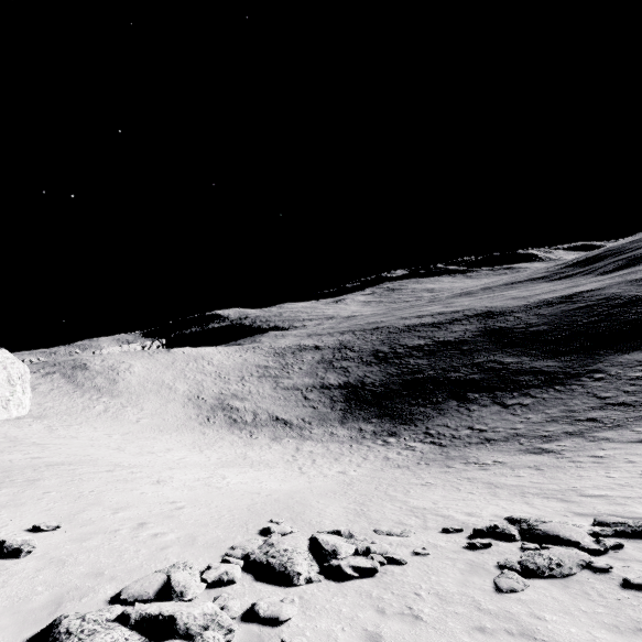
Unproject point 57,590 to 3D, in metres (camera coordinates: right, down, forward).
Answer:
(-5.47, 5.64, 7.35)

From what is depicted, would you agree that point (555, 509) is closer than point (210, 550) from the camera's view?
No

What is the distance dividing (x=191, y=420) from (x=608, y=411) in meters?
46.4

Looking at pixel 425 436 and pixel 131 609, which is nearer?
pixel 131 609

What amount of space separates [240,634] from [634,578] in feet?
28.2

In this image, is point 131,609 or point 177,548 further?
point 177,548

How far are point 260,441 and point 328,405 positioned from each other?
46.3 feet

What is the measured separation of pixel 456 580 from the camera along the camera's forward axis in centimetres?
847

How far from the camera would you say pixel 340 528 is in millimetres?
11967

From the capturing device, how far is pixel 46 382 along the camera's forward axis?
5347 cm

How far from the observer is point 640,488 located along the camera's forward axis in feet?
49.1

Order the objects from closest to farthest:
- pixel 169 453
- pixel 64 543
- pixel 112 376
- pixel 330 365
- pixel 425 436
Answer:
pixel 64 543
pixel 169 453
pixel 425 436
pixel 112 376
pixel 330 365

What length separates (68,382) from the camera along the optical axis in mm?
54475

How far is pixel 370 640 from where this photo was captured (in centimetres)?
615

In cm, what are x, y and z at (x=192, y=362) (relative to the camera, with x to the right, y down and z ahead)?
(-2722, 917, 7470)

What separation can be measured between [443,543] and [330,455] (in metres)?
24.7

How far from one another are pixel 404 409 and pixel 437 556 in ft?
123

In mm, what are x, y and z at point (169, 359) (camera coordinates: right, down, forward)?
(-31837, 8405, 74111)

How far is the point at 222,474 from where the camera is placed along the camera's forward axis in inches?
898

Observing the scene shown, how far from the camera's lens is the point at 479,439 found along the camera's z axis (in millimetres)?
31325

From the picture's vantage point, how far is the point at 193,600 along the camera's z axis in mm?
7415

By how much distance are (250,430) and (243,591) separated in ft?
134

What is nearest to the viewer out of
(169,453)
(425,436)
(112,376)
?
(169,453)
